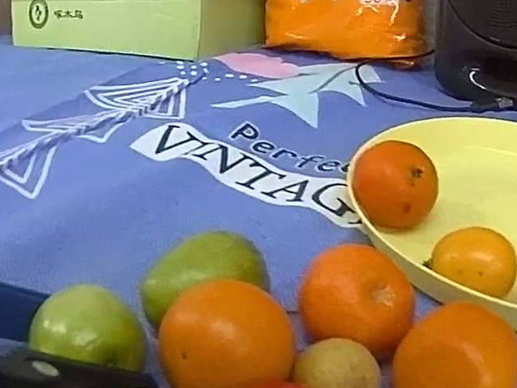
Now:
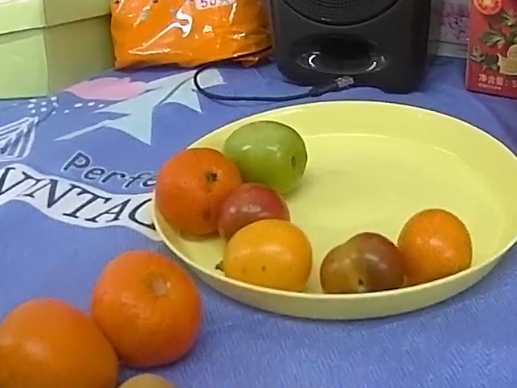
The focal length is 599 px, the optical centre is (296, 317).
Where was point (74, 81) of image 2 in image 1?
[222, 51]
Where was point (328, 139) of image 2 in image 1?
[501, 156]
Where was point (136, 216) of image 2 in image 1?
[320, 199]
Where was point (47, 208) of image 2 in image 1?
[220, 174]
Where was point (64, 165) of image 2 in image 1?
[232, 133]
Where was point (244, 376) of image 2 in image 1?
hidden
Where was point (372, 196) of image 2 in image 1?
out of view
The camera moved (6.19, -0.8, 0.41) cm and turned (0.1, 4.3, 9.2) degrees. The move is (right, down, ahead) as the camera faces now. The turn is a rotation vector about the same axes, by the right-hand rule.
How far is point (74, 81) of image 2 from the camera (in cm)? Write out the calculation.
Same point in image 1: (222, 51)
Lens distortion: too large to triangulate
Estimated depth: about 49.6 cm
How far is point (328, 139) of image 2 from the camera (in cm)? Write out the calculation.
Same point in image 1: (501, 156)
Lens distortion: too large to triangulate
Estimated depth: about 35.1 cm
